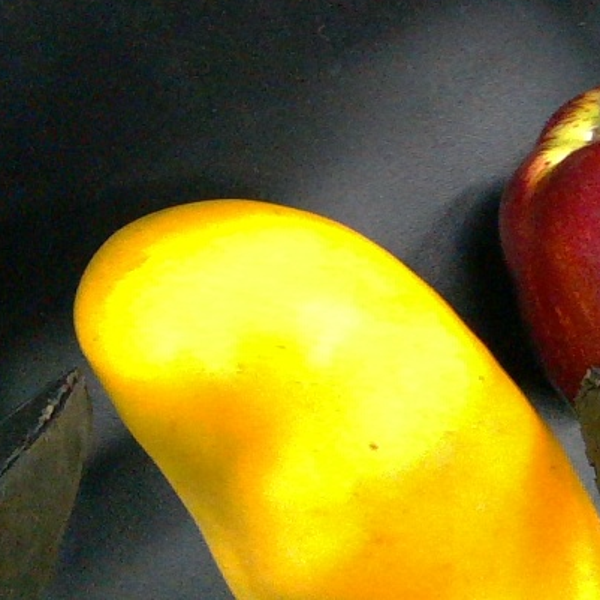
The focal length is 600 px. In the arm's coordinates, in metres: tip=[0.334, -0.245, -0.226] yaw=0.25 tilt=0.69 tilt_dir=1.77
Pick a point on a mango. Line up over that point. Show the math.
Mango: at (317, 437)
Spot straight below the gripper: (319, 381)
Gap right in the image: about -0.001 m
Gap up in the image: about -0.009 m
Image right, in the arm's axes = (cos(yaw), sin(yaw)) = (cos(0.25), sin(0.25)) = (0.969, 0.247)
Image up, in the arm's axes = (-sin(yaw), cos(yaw)) = (-0.247, 0.969)
Move = gap right * image right + gap up * image up = -0.001 * (0.969, 0.247) + (-0.009) * (-0.247, 0.969) = (0.001, -0.009) m
Goal = tip + move = (0.334, -0.245) + (0.001, -0.009) = (0.335, -0.254) m
Length of the move = sqrt(0.001^2 + (-0.009)^2) = 0.009 m
Lined up already (within 0.02 m)? 0.009 < 0.02, so yes
